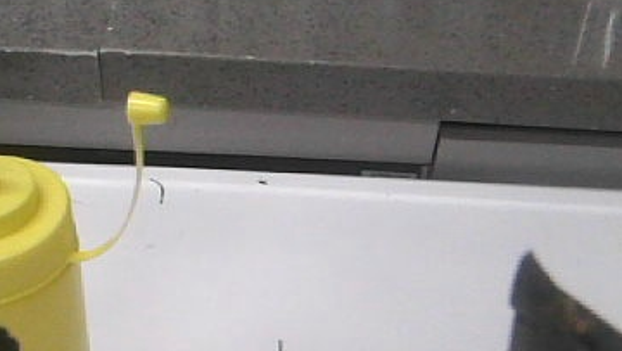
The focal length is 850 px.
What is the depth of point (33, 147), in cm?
58.9
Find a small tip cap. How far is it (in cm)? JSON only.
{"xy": [147, 109], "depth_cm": 26.4}
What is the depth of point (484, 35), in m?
0.564
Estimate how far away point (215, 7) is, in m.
0.582
